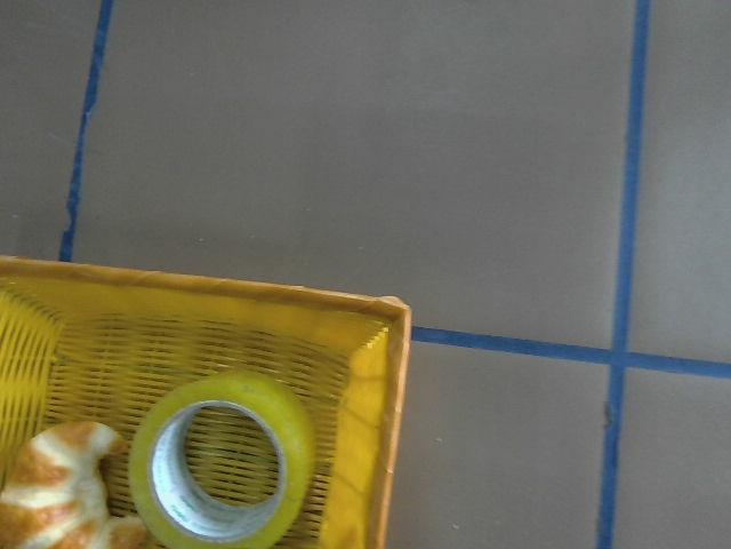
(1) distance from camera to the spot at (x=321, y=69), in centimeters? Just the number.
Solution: 39.4
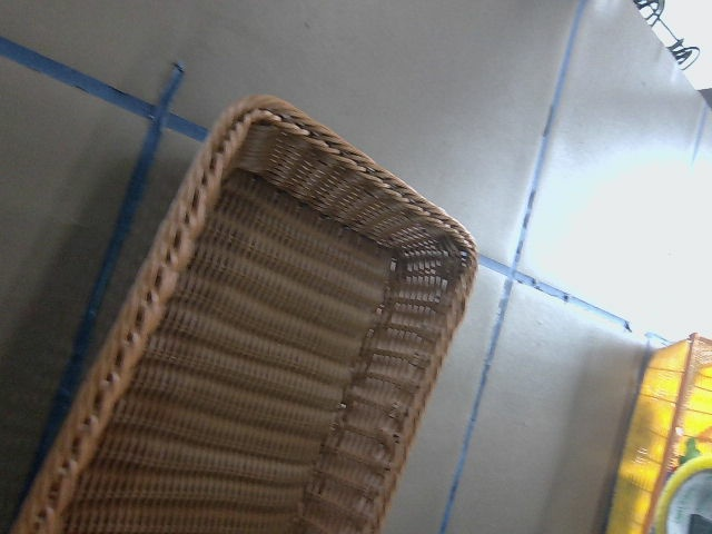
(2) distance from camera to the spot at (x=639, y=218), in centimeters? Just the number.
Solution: 74.6
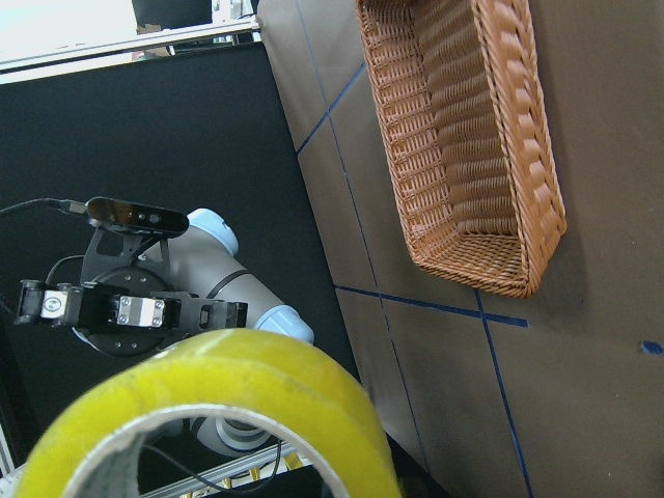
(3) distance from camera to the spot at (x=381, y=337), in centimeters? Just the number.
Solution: 108.1
